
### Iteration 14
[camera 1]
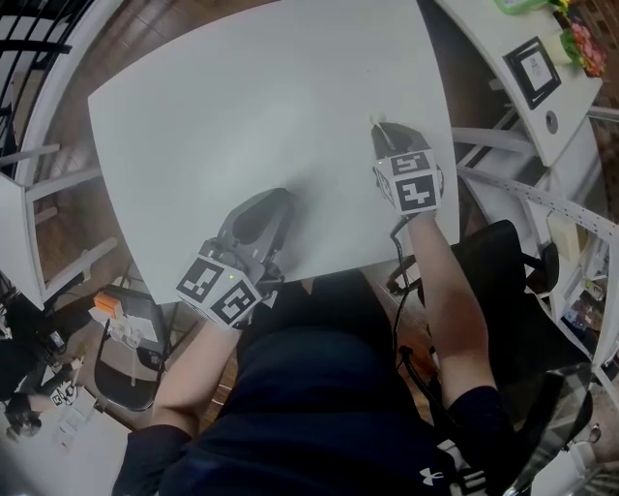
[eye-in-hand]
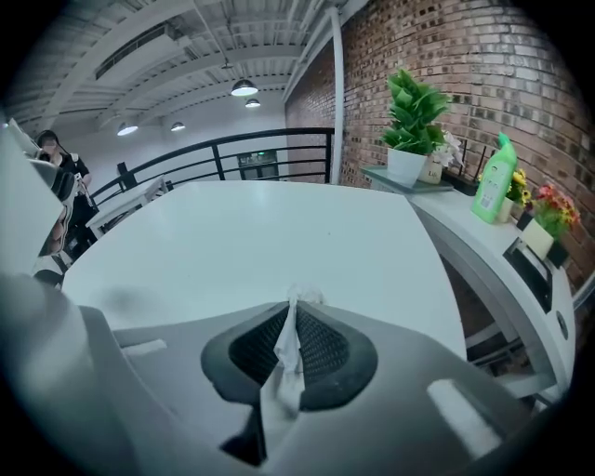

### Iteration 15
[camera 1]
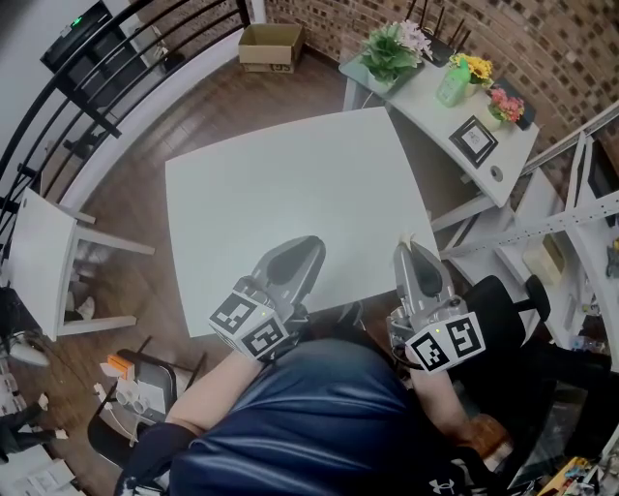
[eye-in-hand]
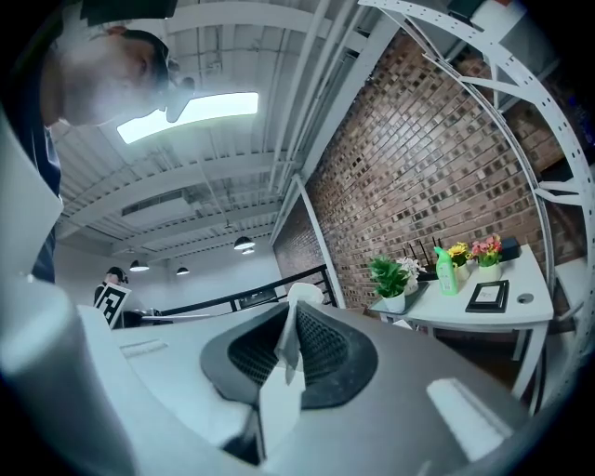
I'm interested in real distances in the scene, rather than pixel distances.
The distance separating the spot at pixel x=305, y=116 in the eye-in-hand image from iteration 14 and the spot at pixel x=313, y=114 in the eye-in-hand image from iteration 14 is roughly 2 ft.
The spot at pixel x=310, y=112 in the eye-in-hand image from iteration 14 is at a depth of 7 ft.
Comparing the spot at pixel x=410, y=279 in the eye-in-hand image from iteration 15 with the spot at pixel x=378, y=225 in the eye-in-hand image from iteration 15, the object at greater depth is the spot at pixel x=378, y=225 in the eye-in-hand image from iteration 15.
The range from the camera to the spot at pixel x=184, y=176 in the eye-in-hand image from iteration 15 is 5 ft.
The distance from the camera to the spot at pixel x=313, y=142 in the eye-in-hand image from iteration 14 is 8 ft.
